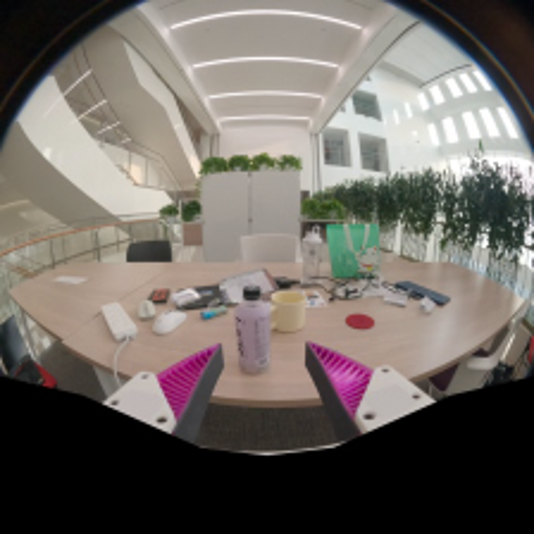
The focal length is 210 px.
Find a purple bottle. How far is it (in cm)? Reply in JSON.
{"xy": [253, 330], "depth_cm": 33.9}
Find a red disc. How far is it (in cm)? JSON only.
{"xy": [361, 318], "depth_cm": 57.0}
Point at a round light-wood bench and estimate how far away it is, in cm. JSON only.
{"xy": [96, 292], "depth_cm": 73.9}
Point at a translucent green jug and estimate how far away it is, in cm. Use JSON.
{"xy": [351, 249], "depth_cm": 91.9}
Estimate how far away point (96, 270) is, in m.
1.133
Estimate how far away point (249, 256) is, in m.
1.384
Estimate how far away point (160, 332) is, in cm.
48.1
